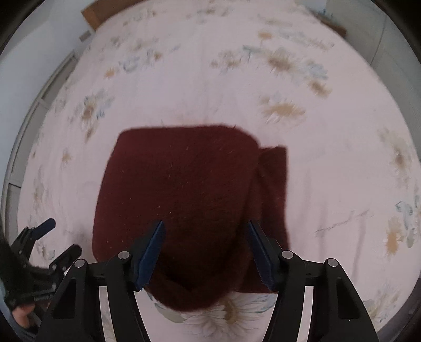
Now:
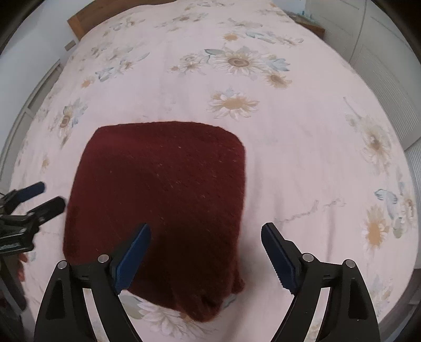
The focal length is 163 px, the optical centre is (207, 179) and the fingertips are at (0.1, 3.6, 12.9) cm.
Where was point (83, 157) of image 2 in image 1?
[113, 156]
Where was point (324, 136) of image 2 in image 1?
[360, 149]
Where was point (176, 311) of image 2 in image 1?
[221, 314]
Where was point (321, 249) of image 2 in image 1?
[351, 254]
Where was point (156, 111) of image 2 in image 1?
[202, 110]
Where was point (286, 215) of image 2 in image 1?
[329, 223]
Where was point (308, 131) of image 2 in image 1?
[347, 143]
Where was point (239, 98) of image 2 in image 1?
[286, 105]
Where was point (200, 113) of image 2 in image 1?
[250, 117]
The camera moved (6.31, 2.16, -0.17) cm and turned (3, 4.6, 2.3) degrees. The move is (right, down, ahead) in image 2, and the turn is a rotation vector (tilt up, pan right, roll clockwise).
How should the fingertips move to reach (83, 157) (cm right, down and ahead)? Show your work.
Match in image 1: (113, 156)
Lens distortion: too large to triangulate
Depth by eye ≈ 21.2 cm
Right of the camera ≈ -20.7 cm
Down from the camera ≈ -3.8 cm
From the fingertips = (right, down, depth) - fingertips = (-20.7, -3.8, 21.2) - (0.1, 3.6, 12.9) = (-20.8, -7.4, 8.3) cm
Is that point where the fingertips would close? no
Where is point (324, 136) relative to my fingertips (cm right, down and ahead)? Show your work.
Match in image 1: (360, 149)
Lens distortion: too large to triangulate
Depth by eye ≈ 22.9 cm
Right of the camera ≈ 21.2 cm
Down from the camera ≈ -7.9 cm
From the fingertips = (right, down, depth) - fingertips = (21.2, -7.9, 22.9) - (0.1, 3.6, 12.9) = (21.1, -11.5, 10.0) cm
Is that point where the fingertips would close? no
